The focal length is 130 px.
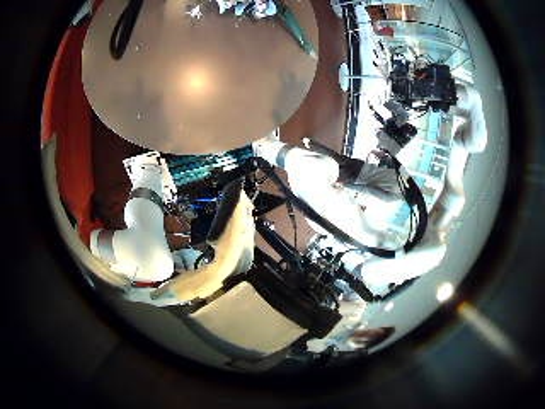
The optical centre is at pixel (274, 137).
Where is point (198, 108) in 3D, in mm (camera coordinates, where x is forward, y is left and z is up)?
(296, 196, 78)

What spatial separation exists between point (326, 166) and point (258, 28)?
0.47 m

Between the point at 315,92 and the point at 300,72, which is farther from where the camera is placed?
the point at 315,92

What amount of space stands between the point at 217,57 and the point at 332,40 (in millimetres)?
2530

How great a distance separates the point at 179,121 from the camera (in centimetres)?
27.4

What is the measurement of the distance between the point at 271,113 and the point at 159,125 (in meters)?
0.34

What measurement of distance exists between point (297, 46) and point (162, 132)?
546 mm

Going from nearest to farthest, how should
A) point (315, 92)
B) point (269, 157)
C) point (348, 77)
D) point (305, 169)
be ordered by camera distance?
point (305, 169) → point (269, 157) → point (315, 92) → point (348, 77)

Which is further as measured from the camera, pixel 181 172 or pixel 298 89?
pixel 298 89

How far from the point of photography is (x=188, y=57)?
0.24m

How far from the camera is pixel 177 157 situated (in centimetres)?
34.3

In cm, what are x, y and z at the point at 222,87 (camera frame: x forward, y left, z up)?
(32.3, 14.3, 13.9)

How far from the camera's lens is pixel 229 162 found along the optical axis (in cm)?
46.9

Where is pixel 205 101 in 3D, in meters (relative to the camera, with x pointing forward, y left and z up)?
(0.304, 0.181, 0.097)

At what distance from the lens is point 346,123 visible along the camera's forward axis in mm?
2759

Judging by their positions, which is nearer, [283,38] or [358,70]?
[283,38]

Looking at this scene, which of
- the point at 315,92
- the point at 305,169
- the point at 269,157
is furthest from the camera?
the point at 315,92

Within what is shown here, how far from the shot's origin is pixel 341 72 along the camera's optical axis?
2188mm

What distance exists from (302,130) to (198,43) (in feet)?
5.34

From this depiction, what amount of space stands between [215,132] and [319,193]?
0.33 metres

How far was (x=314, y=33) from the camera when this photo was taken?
1.603 ft

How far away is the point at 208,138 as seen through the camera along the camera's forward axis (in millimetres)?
333

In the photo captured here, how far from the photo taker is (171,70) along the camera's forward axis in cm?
22.8
